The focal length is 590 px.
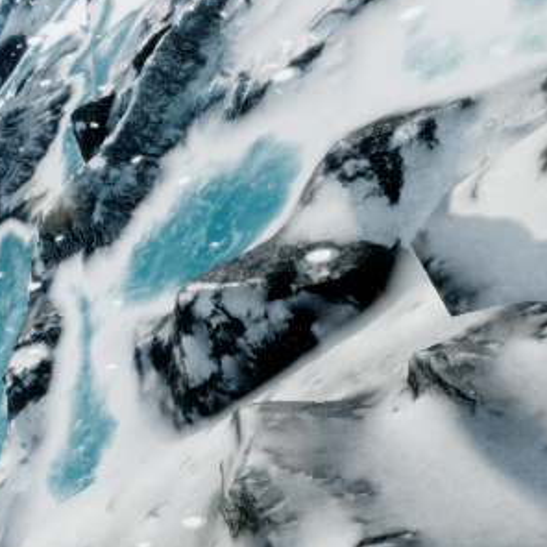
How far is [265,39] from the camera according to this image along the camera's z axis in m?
6.82

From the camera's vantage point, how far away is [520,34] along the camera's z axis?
4.76m

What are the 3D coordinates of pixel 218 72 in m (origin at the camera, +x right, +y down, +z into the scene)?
(-0.68, -2.30, 6.94)

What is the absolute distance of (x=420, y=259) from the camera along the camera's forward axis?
3.83 metres

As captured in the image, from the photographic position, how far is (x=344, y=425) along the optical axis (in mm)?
2709

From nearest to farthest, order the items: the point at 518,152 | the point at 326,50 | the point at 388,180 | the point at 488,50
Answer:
the point at 518,152, the point at 388,180, the point at 488,50, the point at 326,50

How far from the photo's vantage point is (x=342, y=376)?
141 inches

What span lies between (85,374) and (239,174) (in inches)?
105

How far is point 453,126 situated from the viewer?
4.21m

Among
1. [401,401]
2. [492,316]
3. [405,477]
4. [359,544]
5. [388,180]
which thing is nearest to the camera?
[359,544]

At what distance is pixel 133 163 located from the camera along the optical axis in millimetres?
6940

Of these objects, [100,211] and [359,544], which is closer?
[359,544]

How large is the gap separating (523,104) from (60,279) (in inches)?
214

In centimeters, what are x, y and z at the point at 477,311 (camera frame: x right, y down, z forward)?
(99, 20, 327)

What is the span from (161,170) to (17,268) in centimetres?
387

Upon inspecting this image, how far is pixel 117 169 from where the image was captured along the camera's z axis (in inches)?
272

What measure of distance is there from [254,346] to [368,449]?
62.3 inches

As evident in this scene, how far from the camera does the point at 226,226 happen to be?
596 cm

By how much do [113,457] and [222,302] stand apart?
1900 mm

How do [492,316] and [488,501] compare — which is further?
[492,316]

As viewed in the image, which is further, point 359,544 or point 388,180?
point 388,180

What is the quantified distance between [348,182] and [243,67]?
303 centimetres

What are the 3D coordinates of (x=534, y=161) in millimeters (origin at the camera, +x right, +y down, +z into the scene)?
(1330, -581, 3535)
